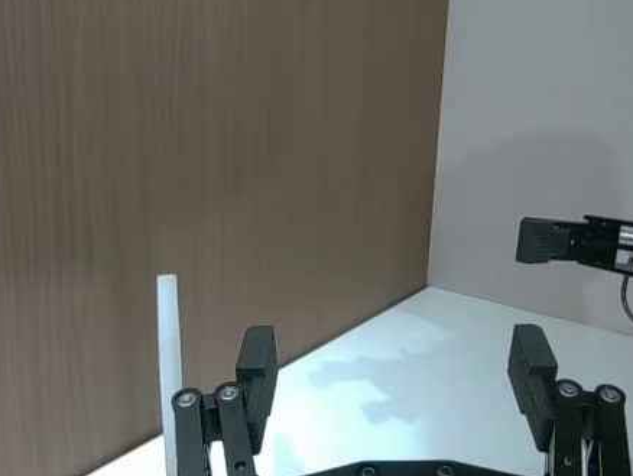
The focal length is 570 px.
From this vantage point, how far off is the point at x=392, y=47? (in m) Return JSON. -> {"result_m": 0.681}
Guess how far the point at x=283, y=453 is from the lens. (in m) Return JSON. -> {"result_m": 0.481}
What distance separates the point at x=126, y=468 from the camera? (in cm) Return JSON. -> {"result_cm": 47.1}
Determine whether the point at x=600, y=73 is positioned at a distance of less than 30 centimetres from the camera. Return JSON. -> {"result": false}
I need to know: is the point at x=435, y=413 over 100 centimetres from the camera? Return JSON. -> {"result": false}
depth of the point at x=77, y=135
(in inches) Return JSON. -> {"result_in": 15.7}
